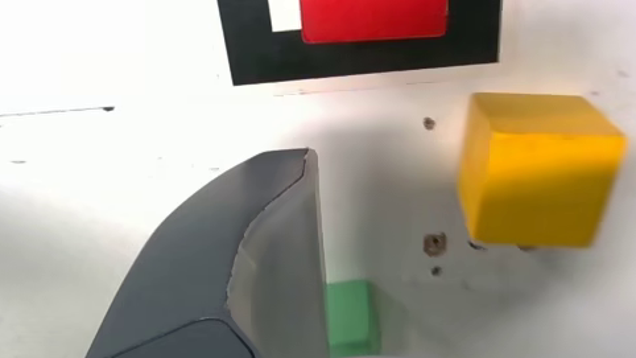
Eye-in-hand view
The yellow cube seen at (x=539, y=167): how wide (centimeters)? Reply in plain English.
Looks like 5.2cm.
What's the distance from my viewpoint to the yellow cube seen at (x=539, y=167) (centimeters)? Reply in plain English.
About 15.8cm from the camera.
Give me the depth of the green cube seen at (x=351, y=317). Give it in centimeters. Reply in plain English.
Approximately 21.8cm.
